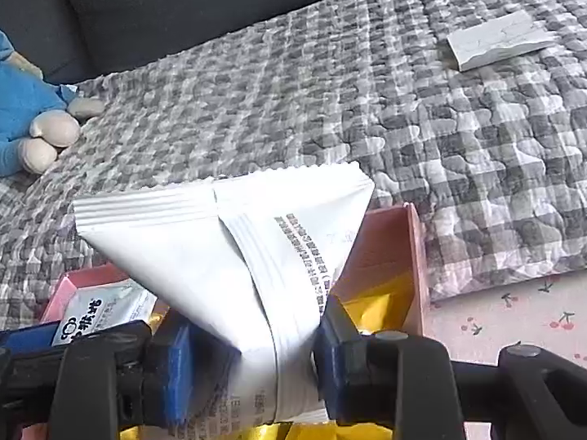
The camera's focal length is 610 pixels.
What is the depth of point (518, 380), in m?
0.081
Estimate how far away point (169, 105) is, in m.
0.699
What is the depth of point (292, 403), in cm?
12.0
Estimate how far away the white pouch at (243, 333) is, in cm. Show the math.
Physical size: about 5.2 cm
Endpoints: (220, 180), (258, 424)
Size in pixels = sqrt((258 - 220)^2 + (424 - 180)^2) = 247 px
Distance = focal length * physical size / size in pixels = 610 * 5.2 / 247 = 12.8 cm
